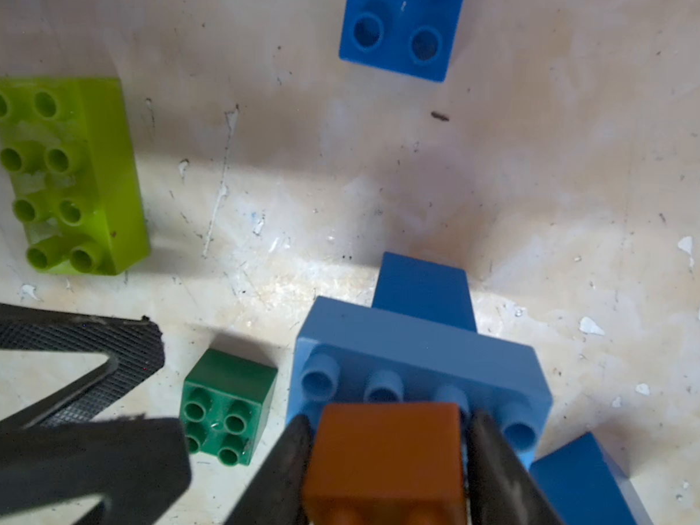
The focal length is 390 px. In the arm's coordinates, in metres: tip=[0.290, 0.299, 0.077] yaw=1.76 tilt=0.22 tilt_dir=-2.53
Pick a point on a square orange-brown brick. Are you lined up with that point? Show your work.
Square orange-brown brick: pixel (383, 493)
Going straight down, the gripper lands at: (390, 433)
Error right in the picture ≈ 0.000 m
Error up in the picture ≈ 0.006 m, ignoring height (the point only appears below the landing spot because of the viewpoint)
Picture right, in the arm's axes = (cos(yaw), sin(yaw)) = (cos(1.76), sin(1.76)) = (-0.188, 0.982)
Picture up, in the arm's axes = (-sin(yaw), cos(yaw)) = (-0.982, -0.188)
Move = error right × picture right + error up × picture up = 0.000 × (-0.188, 0.982) + 0.006 × (-0.982, -0.188) = (-0.006, -0.001) m
Target = tip + move = (0.290, 0.299) + (-0.006, -0.001) = (0.284, 0.298) m
Length of the move = √((-0.006)² + (-0.001)²) = 0.006 m
Lined up (within 0.02 m)? 0.006 < 0.02, so yes
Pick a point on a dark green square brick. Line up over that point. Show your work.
Dark green square brick: pixel (229, 385)
Going straight down, the gripper lands at: (390, 433)
Error right in the picture ≈ -0.068 m
Error up in the picture ≈ -0.029 m, ignoring height (the point only appears above the landing spot because of the viewpoint)
Picture right, in the arm's axes = (cos(yaw), sin(yaw)) = (cos(1.76), sin(1.76)) = (-0.188, 0.982)
Picture up, in the arm's axes = (-sin(yaw), cos(yaw)) = (-0.982, -0.188)
Move = error right × picture right + error up × picture up = -0.068 × (-0.188, 0.982) + (-0.029) × (-0.982, -0.188) = (0.041, -0.061) m
Target = tip + move = (0.290, 0.299) + (0.041, -0.061) = (0.331, 0.238) m
Length of the move = √(0.041² + (-0.061)²) = 0.073 m
Lined up already (within 0.02 m)? 0.073 ≥ 0.02, so no
